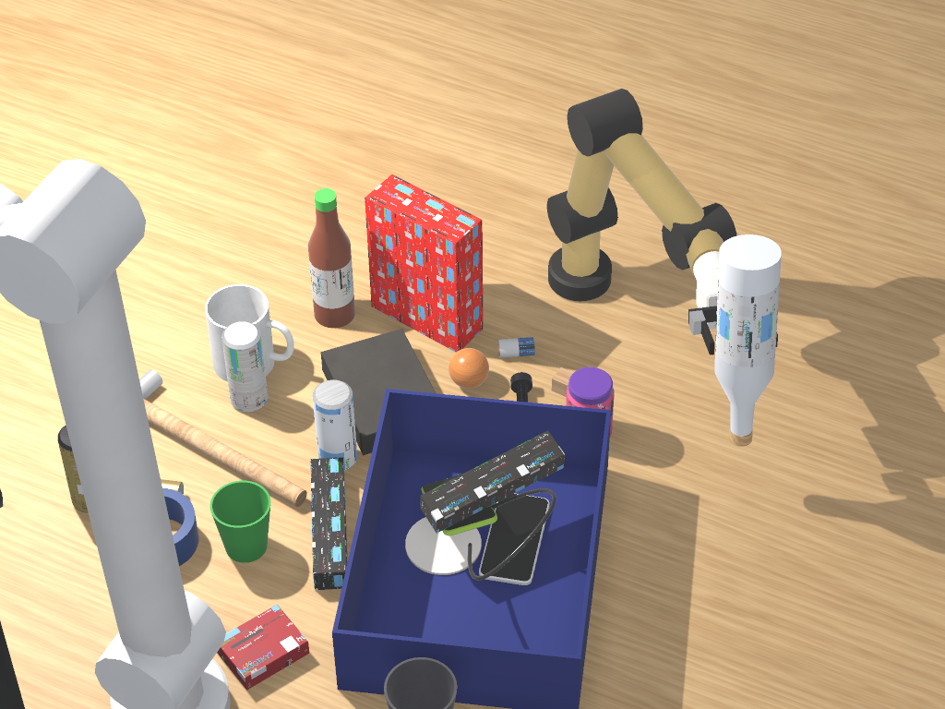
Camera-to-box at [328, 522] range in feet? No need to be exact.

roughly 9 ft

If I'm looking through this camera, how far away is the coaster at [440, 548] in feet? No need to be exact.

roughly 9 ft

How far does pixel [278, 280] lie from the point of view of this shot in feet? No need to be exact.

roughly 10 ft

